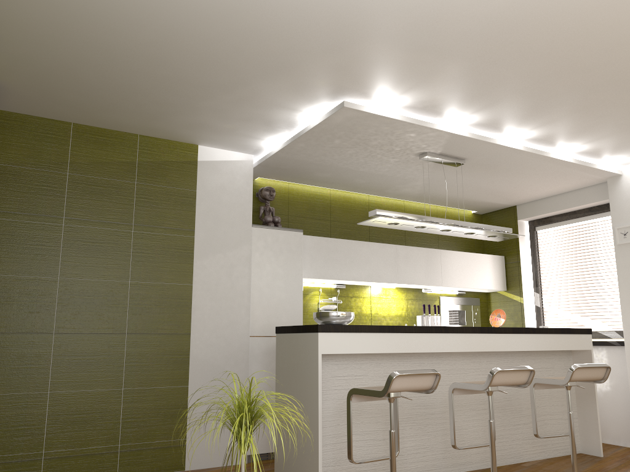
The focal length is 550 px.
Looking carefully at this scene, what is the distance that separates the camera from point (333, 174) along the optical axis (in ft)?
17.9

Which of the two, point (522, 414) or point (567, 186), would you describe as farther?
point (567, 186)

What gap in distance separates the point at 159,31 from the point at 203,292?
230 centimetres

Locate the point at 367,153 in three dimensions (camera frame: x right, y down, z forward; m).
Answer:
(0.47, -0.73, 4.88)

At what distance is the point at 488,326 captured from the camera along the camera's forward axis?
6.96 metres

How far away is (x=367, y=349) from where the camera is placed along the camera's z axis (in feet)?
12.6

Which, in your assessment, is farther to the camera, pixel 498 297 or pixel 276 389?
pixel 498 297

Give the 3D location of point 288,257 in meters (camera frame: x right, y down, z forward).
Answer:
(-0.25, 0.21, 5.16)

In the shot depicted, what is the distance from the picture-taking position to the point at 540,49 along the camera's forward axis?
329cm

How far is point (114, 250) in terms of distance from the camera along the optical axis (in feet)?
14.4

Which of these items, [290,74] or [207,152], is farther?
[207,152]

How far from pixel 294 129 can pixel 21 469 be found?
3.23 meters

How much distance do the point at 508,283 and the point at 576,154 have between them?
2.10 m

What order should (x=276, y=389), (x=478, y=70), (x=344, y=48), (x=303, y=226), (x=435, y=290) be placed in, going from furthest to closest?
(x=435, y=290), (x=303, y=226), (x=276, y=389), (x=478, y=70), (x=344, y=48)

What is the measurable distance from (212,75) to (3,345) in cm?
242

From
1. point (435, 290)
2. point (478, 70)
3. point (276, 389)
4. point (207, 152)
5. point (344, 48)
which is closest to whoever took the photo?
point (344, 48)

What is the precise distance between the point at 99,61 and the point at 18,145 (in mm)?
1237

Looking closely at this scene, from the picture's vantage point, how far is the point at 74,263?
13.8 ft

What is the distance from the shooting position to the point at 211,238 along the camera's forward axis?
481cm

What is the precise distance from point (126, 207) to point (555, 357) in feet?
13.4

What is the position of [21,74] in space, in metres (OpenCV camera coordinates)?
(-1.93, -1.07, 3.59)

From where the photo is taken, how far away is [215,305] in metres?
4.73

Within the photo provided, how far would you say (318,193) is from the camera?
6.01 metres
